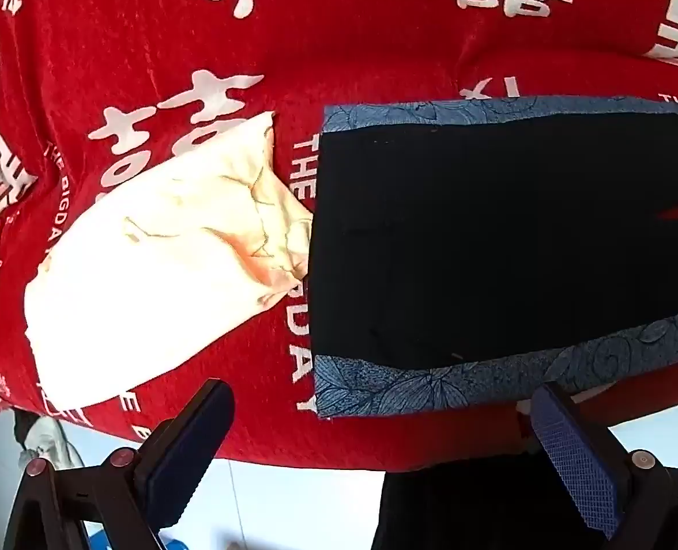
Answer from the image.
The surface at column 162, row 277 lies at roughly 0.400 metres from the camera.
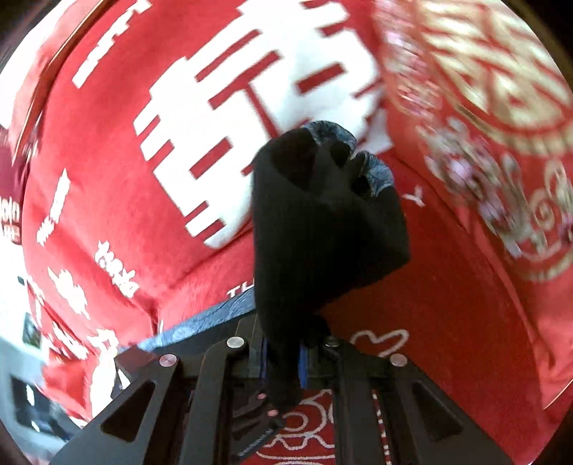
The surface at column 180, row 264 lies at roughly 0.370 metres from the camera.
